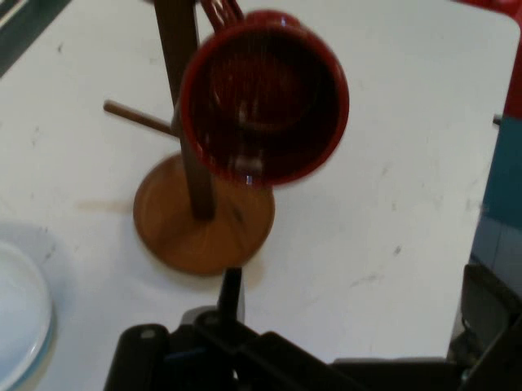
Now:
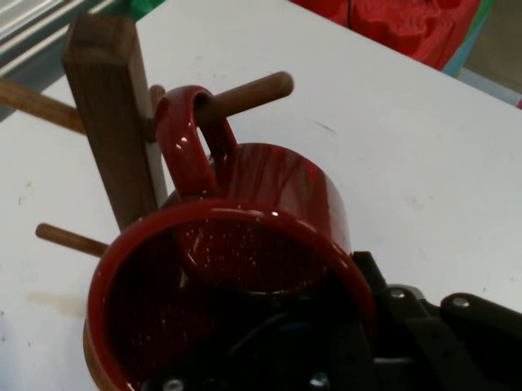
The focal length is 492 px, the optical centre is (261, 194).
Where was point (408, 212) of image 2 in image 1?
[357, 93]
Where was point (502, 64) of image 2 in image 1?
out of view
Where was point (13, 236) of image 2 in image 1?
[37, 171]
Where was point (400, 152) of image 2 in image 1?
[342, 49]
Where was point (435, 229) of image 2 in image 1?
[381, 102]
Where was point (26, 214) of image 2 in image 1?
[42, 152]
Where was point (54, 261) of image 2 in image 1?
[78, 183]
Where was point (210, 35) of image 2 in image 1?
out of view
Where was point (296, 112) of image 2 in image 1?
hidden
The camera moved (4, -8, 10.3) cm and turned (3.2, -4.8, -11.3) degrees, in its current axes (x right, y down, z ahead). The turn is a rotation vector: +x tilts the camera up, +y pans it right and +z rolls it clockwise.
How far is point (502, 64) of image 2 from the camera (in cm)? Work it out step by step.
In image 1: out of view, so can't triangulate
Depth ≈ 147.2 cm
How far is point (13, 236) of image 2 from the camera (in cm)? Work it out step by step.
In image 1: (37, 171)
Lens distortion: small
Corrected for the turn = (37, 171) rotated by (-3.2, 4.8, 11.3) degrees = (91, 161)
Parallax in x = 91 - 13 = 78 px
Pixels from centre = 91 - 261 = -170 px
Depth = (focal length · move right - pixels from centre · move ahead) / parallax = (492 · 4 - (-170) · 10.3) / 78 = (1968 - (-1751)) / 78 = 3719 / 78 = 47.7 cm
